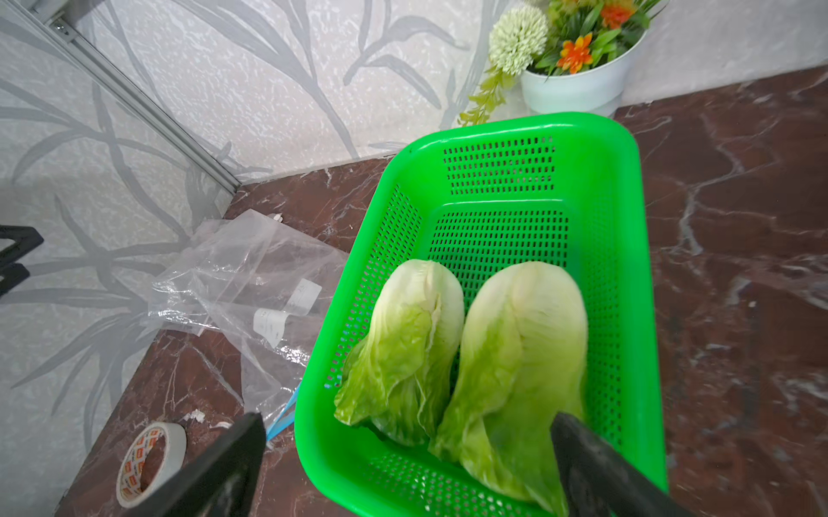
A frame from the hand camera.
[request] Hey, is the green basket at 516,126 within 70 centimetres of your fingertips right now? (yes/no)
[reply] Yes
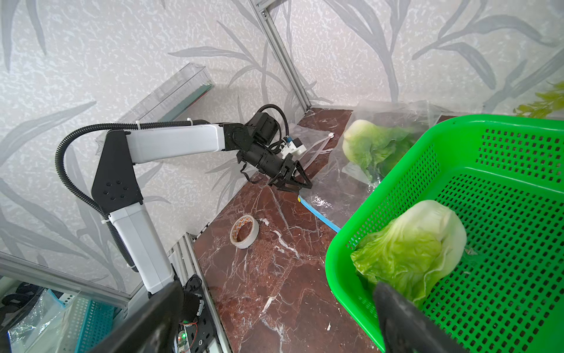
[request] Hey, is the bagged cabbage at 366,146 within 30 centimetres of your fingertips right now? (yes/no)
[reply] No
